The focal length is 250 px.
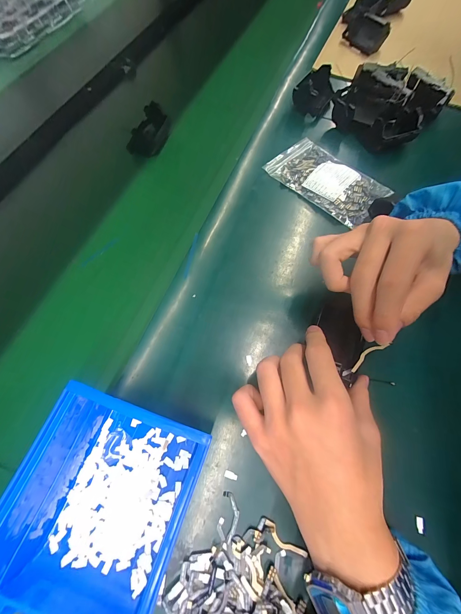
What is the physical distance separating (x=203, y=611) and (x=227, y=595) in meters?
0.02

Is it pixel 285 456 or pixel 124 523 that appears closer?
pixel 285 456

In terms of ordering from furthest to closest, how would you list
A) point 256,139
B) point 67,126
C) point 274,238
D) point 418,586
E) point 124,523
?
point 67,126
point 256,139
point 274,238
point 124,523
point 418,586

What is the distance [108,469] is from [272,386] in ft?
0.52

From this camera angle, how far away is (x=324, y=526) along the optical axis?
0.16m

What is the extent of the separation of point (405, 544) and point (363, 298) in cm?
17.9

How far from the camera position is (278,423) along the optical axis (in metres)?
0.17

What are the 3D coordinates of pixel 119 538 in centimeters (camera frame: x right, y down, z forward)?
(-8.7, 18.1, 19.3)

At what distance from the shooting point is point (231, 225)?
1.033ft

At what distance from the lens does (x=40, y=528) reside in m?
0.19

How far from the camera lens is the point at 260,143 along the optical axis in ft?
1.22

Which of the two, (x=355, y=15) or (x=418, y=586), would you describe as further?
(x=355, y=15)

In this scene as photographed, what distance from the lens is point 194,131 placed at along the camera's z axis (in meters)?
0.40

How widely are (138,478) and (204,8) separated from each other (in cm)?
116.7

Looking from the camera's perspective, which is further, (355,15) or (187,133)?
(355,15)

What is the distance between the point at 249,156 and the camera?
1.164 ft

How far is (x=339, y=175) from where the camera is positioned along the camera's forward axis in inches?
13.02

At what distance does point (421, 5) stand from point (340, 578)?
3.752 feet

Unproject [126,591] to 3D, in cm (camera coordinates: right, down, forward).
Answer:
(-7.5, 20.4, 17.7)

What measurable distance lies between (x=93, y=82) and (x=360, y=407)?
65.6cm

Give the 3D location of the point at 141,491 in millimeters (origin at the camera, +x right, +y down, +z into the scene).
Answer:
(-74, 153, 204)

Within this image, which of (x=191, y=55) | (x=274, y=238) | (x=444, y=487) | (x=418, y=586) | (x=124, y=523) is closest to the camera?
(x=418, y=586)

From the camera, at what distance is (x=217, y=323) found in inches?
10.60
